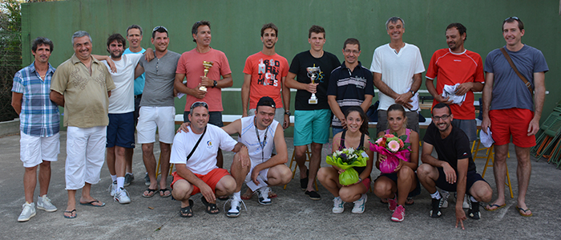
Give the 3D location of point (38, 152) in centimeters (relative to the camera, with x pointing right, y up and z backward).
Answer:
(-236, -31, -374)

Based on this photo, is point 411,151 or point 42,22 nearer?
point 411,151

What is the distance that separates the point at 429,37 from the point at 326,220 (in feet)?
18.1

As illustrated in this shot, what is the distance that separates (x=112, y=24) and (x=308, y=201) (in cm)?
711

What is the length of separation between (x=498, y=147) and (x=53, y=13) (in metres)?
9.75

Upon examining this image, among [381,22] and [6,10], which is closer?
[381,22]

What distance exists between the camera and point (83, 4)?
29.8 feet

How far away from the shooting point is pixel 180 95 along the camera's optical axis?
15.7 ft

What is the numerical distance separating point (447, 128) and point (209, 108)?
8.57 ft

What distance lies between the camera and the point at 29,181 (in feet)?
12.4

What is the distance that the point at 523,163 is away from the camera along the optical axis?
396 cm

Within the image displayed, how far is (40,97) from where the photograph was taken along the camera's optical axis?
3711 mm

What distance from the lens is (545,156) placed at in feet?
20.5

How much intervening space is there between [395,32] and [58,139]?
380 centimetres

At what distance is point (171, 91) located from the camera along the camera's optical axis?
4652mm

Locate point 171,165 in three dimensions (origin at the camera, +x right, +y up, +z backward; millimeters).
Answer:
(-1569, -655, -5520)

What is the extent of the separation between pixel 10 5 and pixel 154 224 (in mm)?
9544

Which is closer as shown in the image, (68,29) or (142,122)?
(142,122)

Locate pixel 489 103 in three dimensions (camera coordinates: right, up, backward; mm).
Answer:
(2233, 180, -4117)

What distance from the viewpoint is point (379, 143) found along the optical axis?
3.62 meters

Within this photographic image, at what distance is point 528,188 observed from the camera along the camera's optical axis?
181 inches

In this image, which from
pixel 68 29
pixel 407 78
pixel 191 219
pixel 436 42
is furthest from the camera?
pixel 68 29

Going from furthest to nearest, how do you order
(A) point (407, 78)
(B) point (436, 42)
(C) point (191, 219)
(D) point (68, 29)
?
(D) point (68, 29) → (B) point (436, 42) → (A) point (407, 78) → (C) point (191, 219)
